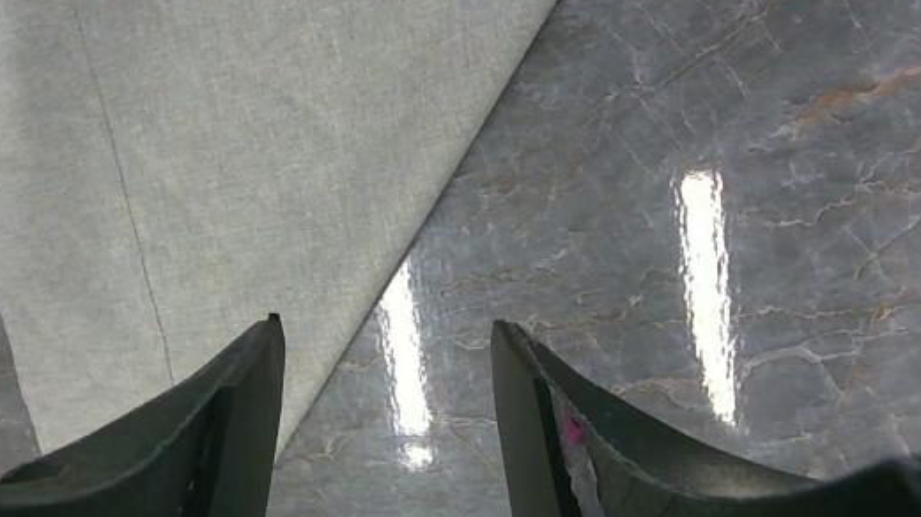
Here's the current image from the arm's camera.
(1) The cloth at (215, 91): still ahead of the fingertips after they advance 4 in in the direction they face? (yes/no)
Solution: Yes
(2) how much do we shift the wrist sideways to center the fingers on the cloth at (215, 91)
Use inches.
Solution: 3.5 in left
